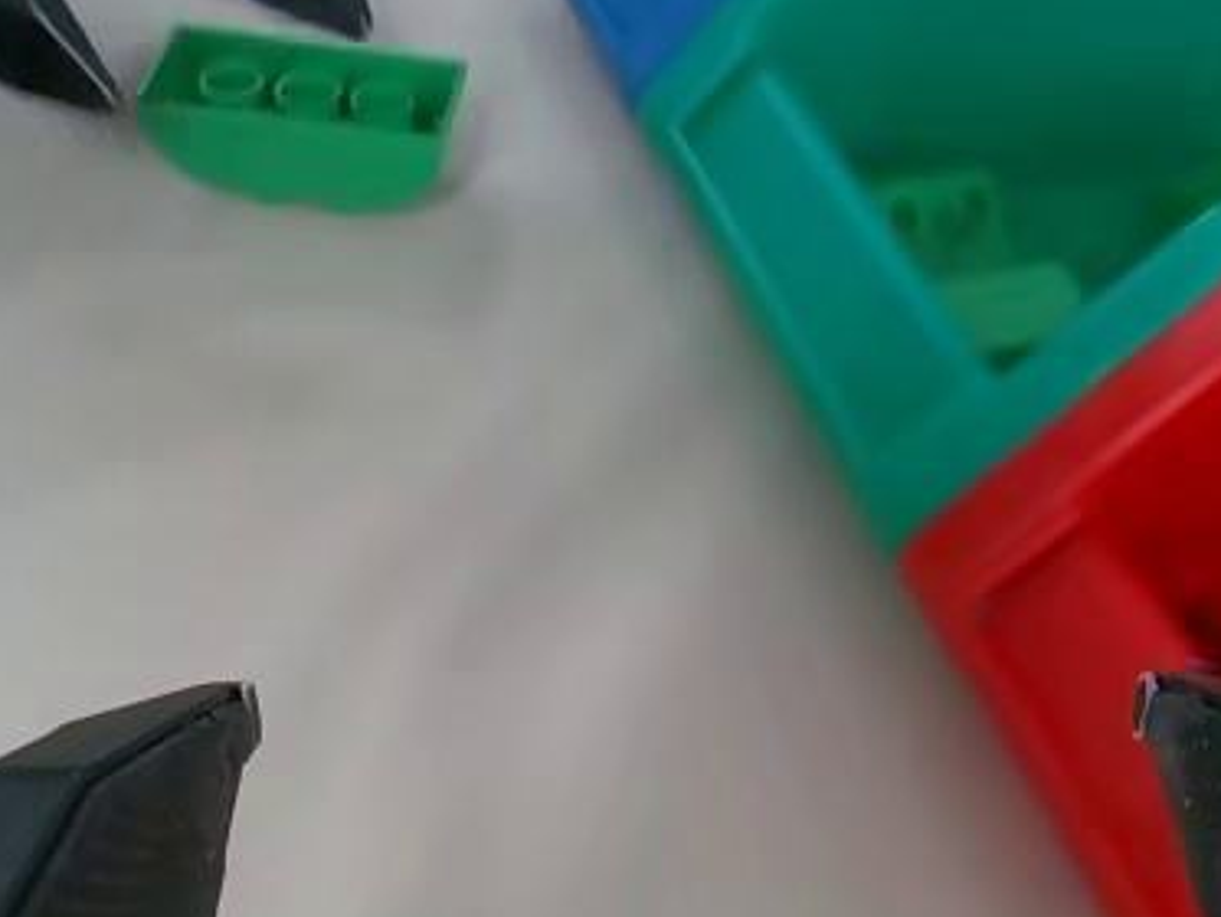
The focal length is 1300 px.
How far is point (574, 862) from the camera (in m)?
0.195
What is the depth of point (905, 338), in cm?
20.0
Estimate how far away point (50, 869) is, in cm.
6.6
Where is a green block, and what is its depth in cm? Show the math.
Position in the image: (328, 126)
Edges: (138, 101), (446, 141)
Size in the image = √((446 - 138)² + (141 - 101)²) = 311 px
Physical size ≈ 5.7 cm
Distance from the camera = focal length × physical size / size in the image = 1300 × 5.7 / 311 = 23.8 cm
